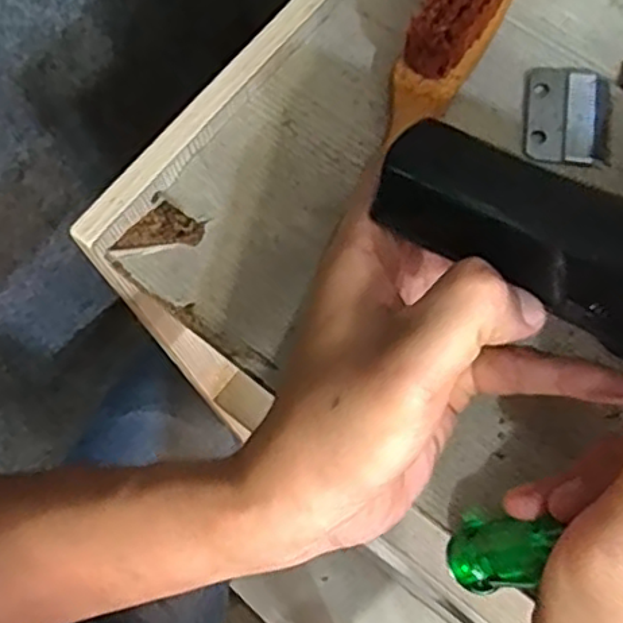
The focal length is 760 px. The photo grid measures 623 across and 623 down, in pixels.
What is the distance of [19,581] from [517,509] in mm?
194

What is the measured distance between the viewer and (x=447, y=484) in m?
0.29

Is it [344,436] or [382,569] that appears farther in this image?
[382,569]

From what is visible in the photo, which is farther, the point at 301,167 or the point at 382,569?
the point at 382,569

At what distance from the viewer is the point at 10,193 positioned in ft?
2.08

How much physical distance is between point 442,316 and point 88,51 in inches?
19.96

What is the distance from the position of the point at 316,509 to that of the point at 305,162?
0.548 ft

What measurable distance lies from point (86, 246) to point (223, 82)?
95 mm

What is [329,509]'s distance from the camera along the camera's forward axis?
240 millimetres

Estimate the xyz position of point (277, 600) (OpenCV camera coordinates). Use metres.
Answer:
(-0.051, 0.431, 1.121)

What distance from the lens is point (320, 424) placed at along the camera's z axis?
9.15 inches

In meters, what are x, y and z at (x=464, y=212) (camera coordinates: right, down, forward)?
(0.050, -0.032, 0.249)

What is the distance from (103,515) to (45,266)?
1.659 feet

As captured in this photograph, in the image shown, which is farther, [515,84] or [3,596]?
[515,84]

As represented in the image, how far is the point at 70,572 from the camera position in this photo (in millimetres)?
290

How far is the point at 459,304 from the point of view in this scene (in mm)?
211

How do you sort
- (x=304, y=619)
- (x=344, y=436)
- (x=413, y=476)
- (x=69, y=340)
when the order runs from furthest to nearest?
(x=304, y=619) → (x=69, y=340) → (x=413, y=476) → (x=344, y=436)

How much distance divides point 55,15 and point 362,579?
0.87 meters

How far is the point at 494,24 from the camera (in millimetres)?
348

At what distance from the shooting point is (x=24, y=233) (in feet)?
2.24

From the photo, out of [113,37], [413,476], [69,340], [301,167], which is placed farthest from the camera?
[69,340]

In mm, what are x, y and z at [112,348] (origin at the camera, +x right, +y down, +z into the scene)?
(-248, 47, 956)

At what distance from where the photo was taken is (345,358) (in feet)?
0.78
